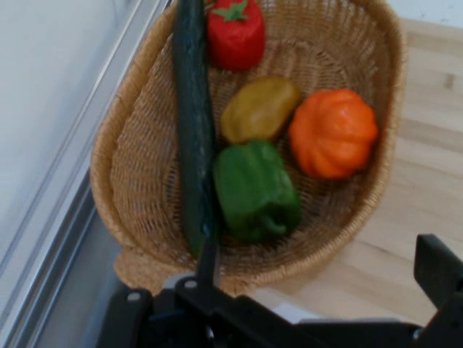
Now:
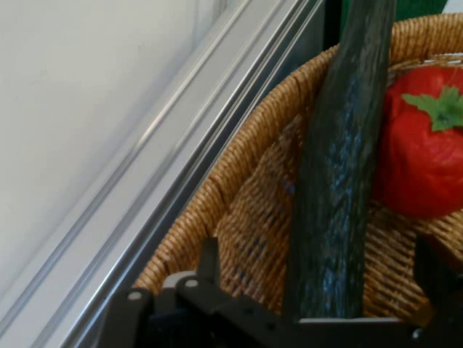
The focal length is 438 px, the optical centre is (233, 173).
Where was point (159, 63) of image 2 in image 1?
[97, 40]
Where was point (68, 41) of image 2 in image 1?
[42, 29]
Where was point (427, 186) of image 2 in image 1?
[229, 47]
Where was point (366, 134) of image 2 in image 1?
[196, 29]
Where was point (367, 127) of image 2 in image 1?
[196, 26]
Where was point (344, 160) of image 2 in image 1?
[189, 42]
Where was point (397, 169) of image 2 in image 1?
[215, 43]
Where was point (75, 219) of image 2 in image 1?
[69, 132]
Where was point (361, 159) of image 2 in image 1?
[196, 40]
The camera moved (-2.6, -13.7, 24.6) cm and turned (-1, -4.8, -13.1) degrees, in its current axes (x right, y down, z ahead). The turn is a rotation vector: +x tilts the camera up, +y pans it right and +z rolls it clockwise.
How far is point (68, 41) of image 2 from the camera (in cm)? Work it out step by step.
Same point in image 1: (42, 29)
Lens distortion: small
Without the rotation = (42, 29) rotated by (1, 4.8, 13.1) degrees = (120, -10)
Shift in x = 120 − 68 = 52 px
Pixels from centre = 120 − 233 = -113 px
Depth = (focal length × move right − pixels from centre × move ahead) ÷ shift = (438 × (-2.6) − (-113) × 24.6) ÷ 52 = (-1138.8 − (-2779.8)) ÷ 52 = 1641 ÷ 52 = 31.6 cm
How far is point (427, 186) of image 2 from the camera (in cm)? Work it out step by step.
Same point in image 1: (229, 47)
Lens distortion: small
Without the rotation = (229, 47) rotated by (1, 4.8, 13.1) degrees = (295, 45)
Shift in y = 45 − 186 = -141 px
Pixels from centre = 45 − 173 = -128 px
Depth = (focal length × move down − pixels from centre × move ahead) ÷ shift = (438 × (-13.7) − (-128) × 24.6) ÷ (-141) = (-6000.6 − (-3148.8)) ÷ (-141) = -2851.8 ÷ (-141) = 20.2 cm
